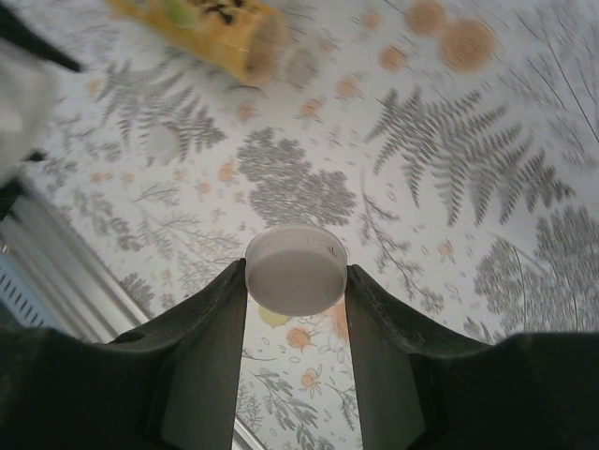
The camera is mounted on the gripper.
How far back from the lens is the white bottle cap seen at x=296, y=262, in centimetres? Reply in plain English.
The z-distance from the camera to the white bottle cap seen at x=296, y=262 is 13.4 cm.
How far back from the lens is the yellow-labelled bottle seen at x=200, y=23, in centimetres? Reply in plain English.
The yellow-labelled bottle seen at x=200, y=23 is at a depth of 28.3 cm.
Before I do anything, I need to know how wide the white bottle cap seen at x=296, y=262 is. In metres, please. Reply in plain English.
The white bottle cap seen at x=296, y=262 is roughly 0.038 m across.
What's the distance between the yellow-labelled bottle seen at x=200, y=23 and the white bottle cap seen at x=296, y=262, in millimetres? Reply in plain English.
distance from the yellow-labelled bottle seen at x=200, y=23 to the white bottle cap seen at x=296, y=262 is roughly 238 mm
